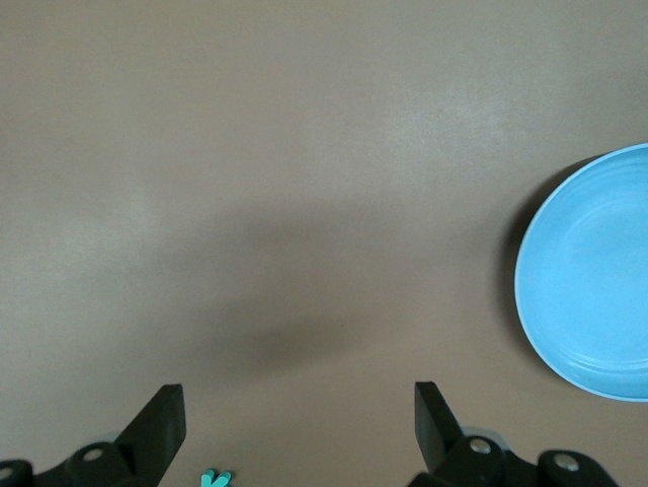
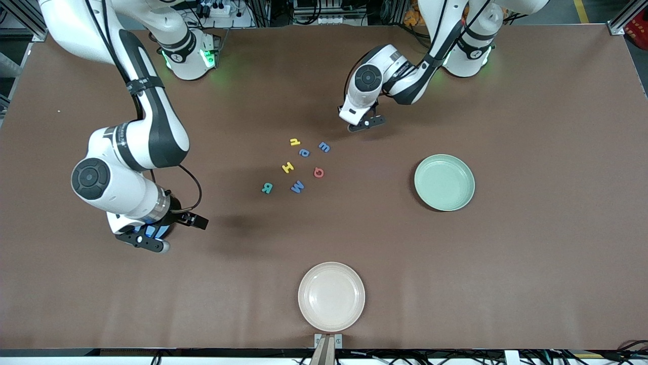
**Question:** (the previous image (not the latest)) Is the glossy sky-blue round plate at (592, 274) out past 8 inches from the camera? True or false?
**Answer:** True.

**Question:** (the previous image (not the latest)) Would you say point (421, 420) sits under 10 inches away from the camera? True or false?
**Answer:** True.

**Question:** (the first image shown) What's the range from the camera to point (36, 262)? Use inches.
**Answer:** Around 13.7 inches.

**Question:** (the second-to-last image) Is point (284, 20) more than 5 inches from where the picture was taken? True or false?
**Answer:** True.

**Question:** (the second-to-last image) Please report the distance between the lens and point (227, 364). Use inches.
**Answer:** Estimated at 13.7 inches.

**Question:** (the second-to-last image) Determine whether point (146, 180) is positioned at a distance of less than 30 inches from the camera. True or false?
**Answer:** True.

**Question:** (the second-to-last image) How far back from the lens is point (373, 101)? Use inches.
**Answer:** Depth: 12.1 inches.

